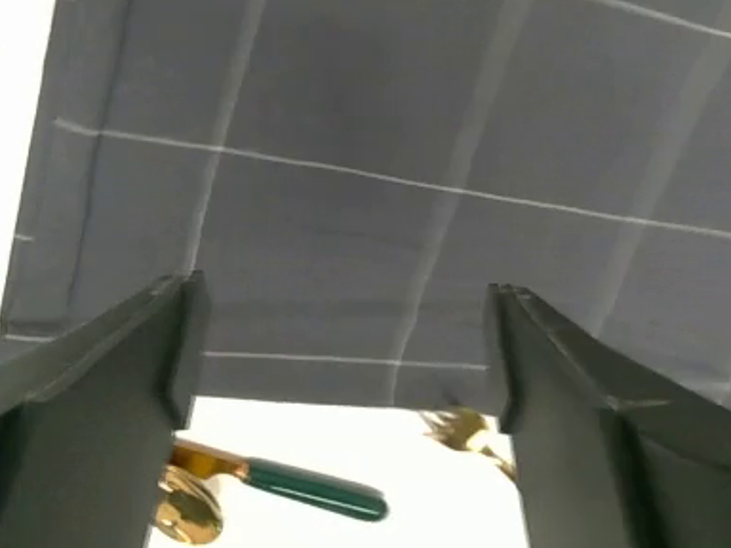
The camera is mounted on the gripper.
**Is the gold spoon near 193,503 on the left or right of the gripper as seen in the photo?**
Left

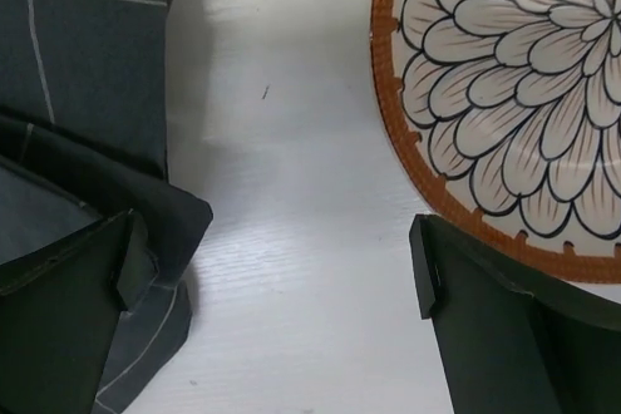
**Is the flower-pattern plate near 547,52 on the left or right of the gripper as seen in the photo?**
Right

